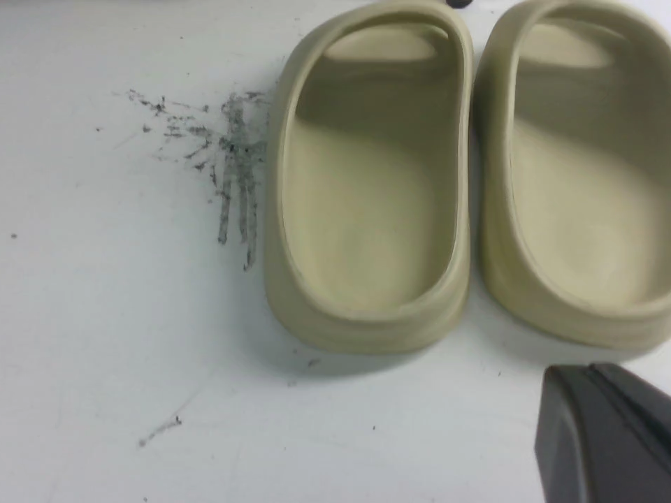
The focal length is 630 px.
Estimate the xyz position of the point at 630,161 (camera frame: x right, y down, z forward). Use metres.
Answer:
(0.145, -0.044, 0.314)

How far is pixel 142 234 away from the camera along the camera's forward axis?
12.34 inches

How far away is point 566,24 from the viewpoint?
37.0 centimetres

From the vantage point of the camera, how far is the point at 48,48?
0.442m

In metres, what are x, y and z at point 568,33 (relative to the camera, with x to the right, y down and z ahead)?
(0.135, -0.126, 0.372)

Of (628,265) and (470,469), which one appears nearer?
(470,469)

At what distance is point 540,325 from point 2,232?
0.258m

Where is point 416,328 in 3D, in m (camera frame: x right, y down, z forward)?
(0.032, 0.030, 0.247)

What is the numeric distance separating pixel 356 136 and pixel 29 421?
0.203 m

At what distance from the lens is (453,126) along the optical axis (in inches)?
11.84

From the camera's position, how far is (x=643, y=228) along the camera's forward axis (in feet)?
0.926

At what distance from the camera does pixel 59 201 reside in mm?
331

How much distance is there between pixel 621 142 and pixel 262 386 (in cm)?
21.8

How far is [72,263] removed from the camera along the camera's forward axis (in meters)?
0.300

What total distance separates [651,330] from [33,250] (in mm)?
277

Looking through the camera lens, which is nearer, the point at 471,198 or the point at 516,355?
the point at 516,355

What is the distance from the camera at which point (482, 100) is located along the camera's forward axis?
33.0cm

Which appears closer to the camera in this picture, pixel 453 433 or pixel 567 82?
pixel 453 433

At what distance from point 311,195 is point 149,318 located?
91 millimetres

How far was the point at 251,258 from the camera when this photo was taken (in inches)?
11.86

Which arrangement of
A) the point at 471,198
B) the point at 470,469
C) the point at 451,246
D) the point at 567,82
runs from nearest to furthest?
the point at 470,469 < the point at 451,246 < the point at 471,198 < the point at 567,82

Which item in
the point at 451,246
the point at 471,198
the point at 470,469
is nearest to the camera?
the point at 470,469

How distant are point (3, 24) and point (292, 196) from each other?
0.322 metres
